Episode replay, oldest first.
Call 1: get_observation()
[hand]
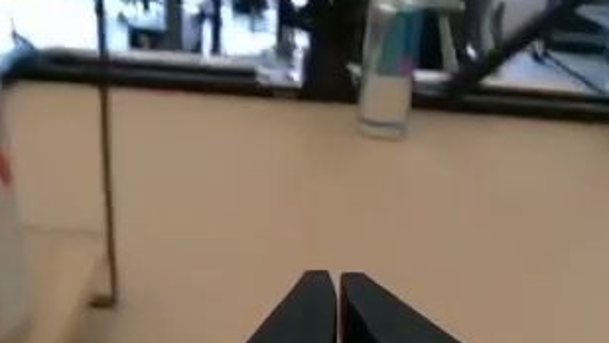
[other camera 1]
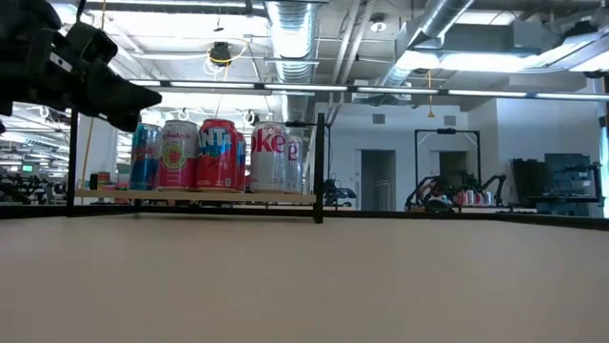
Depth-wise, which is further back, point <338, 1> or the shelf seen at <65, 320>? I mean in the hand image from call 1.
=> point <338, 1>
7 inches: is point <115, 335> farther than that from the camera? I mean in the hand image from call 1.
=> yep
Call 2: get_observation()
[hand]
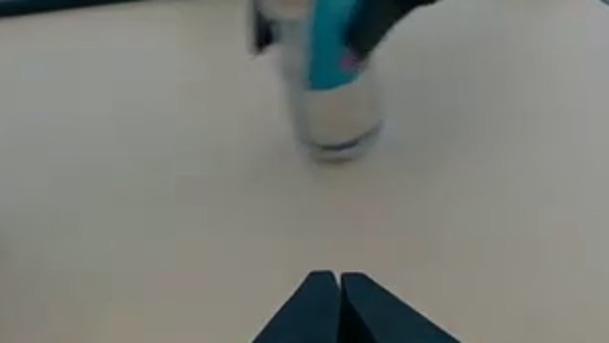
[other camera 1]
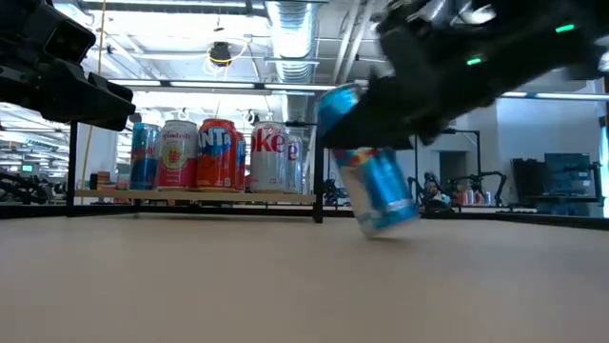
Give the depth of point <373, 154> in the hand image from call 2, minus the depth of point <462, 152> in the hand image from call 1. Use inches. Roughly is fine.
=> -13 inches
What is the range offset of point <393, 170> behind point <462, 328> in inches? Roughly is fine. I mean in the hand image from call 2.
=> 4 inches
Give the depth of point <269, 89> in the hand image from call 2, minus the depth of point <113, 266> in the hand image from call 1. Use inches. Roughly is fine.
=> 4 inches
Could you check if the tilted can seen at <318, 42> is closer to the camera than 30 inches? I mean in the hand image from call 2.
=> yep
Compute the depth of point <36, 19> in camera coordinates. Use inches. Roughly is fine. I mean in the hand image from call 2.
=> 28 inches
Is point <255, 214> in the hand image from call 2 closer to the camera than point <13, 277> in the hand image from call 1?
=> nope
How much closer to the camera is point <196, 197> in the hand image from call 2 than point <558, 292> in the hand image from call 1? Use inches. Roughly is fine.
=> 4 inches
